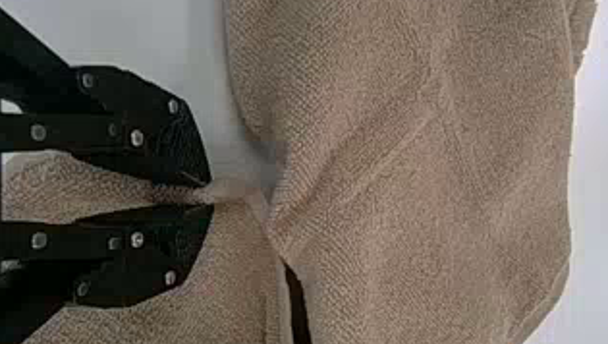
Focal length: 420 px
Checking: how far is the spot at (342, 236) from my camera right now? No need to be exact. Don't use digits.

one hundred ninety millimetres

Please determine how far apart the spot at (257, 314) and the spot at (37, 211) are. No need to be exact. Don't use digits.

one hundred seven millimetres

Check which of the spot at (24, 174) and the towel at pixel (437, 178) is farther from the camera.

the towel at pixel (437, 178)

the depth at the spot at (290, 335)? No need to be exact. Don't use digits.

two hundred eight millimetres

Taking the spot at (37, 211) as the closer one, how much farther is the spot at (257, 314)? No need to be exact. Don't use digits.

thirty-five millimetres

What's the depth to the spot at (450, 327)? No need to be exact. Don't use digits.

two hundred twenty-one millimetres

